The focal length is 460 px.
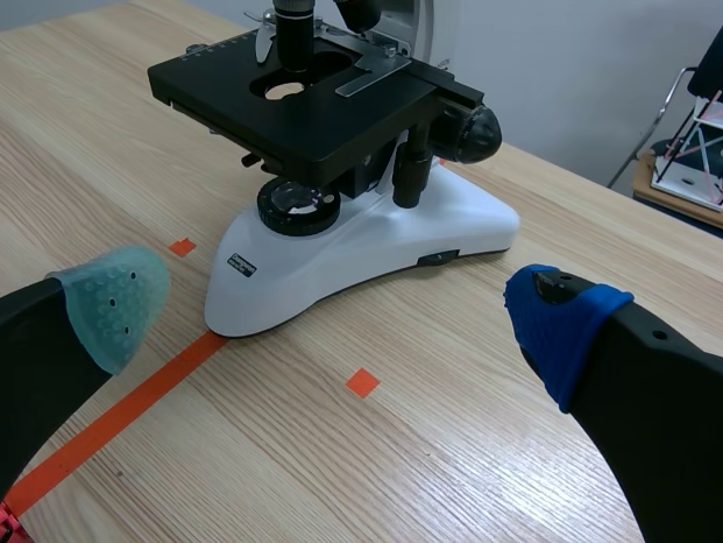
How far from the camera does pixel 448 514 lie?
29.6cm

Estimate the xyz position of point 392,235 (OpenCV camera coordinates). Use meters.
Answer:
(0.027, -0.030, 0.385)

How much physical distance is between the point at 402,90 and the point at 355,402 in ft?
0.727

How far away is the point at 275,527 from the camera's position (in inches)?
11.16

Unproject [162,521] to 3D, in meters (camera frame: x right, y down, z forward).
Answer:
(-0.123, 0.154, 0.280)

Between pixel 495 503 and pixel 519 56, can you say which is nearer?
pixel 495 503

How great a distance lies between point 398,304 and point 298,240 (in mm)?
113

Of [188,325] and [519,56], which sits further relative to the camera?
[519,56]

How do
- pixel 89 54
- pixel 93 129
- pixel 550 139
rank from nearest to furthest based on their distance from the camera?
pixel 93 129
pixel 89 54
pixel 550 139

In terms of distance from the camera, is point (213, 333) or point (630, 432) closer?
point (630, 432)

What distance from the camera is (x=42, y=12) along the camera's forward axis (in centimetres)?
108.9

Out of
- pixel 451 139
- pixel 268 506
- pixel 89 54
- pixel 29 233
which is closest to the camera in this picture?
pixel 268 506

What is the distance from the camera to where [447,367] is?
0.369m

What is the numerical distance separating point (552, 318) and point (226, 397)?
0.289 meters

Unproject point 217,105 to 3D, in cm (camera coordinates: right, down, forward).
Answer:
(-7.9, -9.1, 25.1)

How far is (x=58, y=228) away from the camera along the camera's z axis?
1.425 feet

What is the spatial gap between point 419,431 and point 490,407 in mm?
61

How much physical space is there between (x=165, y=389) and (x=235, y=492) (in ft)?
0.308

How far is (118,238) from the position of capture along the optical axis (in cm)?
43.2

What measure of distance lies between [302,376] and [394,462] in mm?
93

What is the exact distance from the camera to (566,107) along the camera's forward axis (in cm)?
138.8

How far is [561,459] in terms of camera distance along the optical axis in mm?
325

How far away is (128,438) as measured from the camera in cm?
31.2
